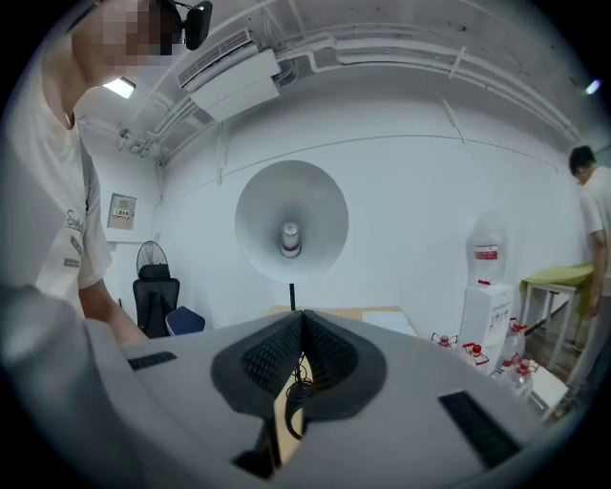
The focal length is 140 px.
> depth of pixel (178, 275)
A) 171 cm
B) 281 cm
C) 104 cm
A) 171 cm
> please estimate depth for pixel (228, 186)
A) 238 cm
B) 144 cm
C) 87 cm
B) 144 cm
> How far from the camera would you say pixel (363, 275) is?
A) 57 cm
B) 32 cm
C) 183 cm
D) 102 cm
D) 102 cm
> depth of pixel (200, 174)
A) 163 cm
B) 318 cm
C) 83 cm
A) 163 cm
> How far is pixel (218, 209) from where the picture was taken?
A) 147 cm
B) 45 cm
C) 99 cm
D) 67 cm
A) 147 cm
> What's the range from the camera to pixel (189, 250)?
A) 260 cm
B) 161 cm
B) 161 cm
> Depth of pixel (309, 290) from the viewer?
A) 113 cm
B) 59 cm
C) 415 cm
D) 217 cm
A) 113 cm
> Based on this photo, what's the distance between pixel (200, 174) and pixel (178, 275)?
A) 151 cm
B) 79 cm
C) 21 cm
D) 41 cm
A) 151 cm
